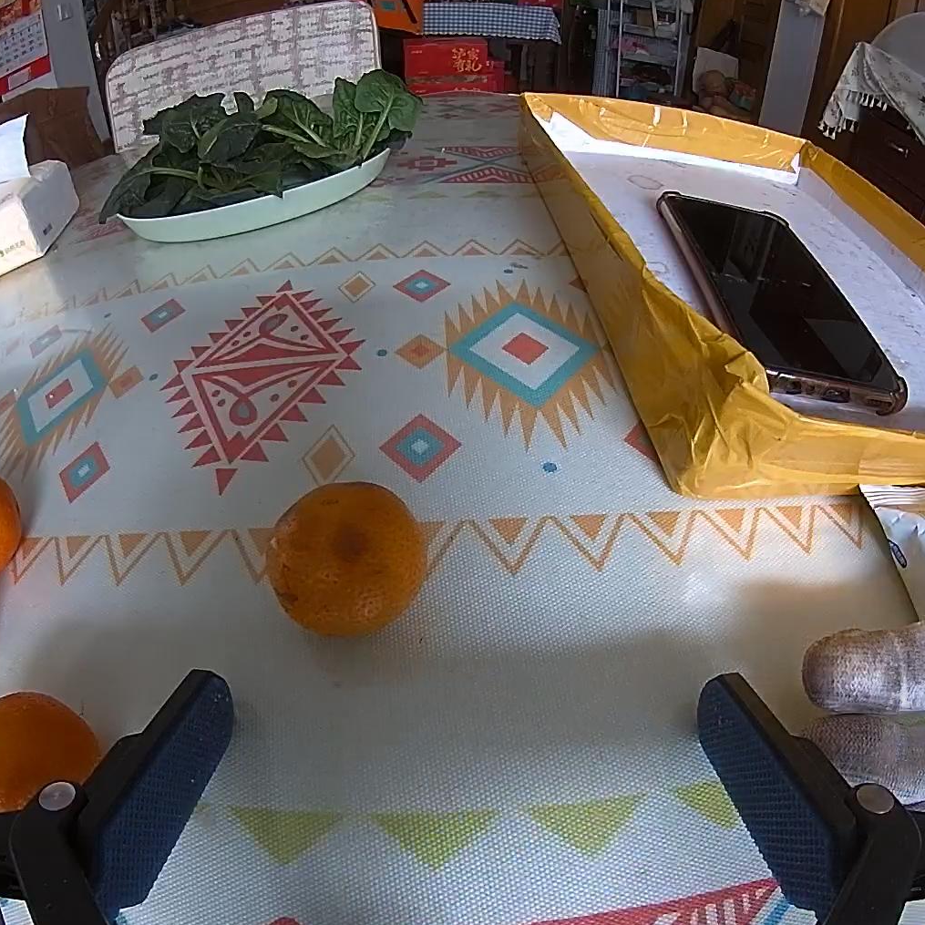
Tell me the width of the orange at <344, 554> in the real world. Give it in inches. It measures about 1.2 in.
How far away does the phone sit from the point where this was shot? Give it in inches. Its depth is about 7.5 in.
What's the distance from my viewpoint to the orange at <344, 554>? Give it in inches. Approximately 4.0 in.
